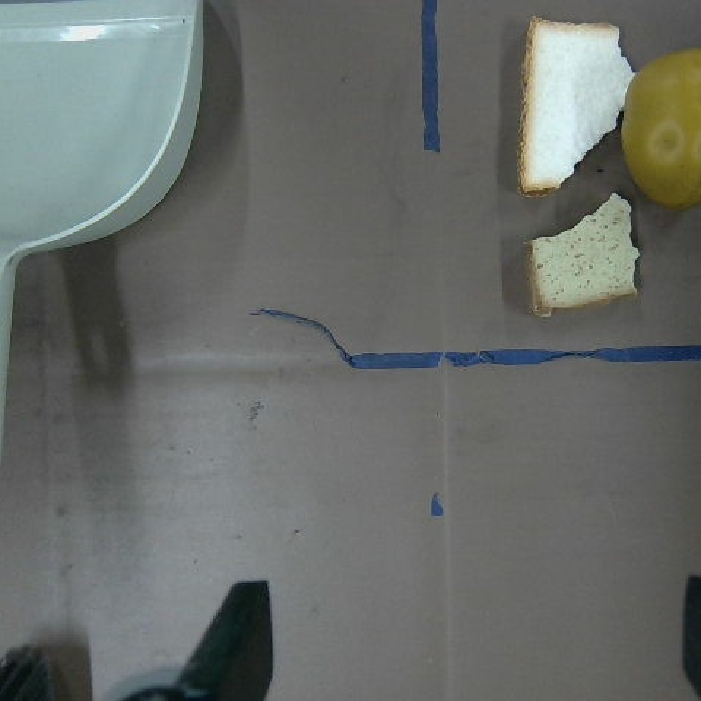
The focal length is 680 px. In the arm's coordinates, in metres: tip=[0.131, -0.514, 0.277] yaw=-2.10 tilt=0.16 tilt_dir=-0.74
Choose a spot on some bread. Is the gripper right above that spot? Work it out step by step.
Bread: at (576, 69)
Where the gripper would land: (432, 457)
Offset right in the image ≈ 0.094 m
Offset up in the image ≈ 0.241 m
Image right, in the arm's axes = (cos(yaw), sin(yaw)) = (cos(-2.10), sin(-2.10)) = (-0.505, -0.863)
Image up, in the arm's axes = (-sin(yaw), cos(yaw)) = (0.863, -0.505)
Move = offset right × image right + offset up × image up = 0.094 × (-0.505, -0.863) + 0.241 × (0.863, -0.505) = (0.161, -0.203) m
New position = tip + move = (0.131, -0.514) + (0.161, -0.203) = (0.292, -0.717) m
Distance to move = √(0.161² + (-0.203)²) = 0.259 m
Lined up (within 0.02 m)? 0.259 ≥ 0.02, so no
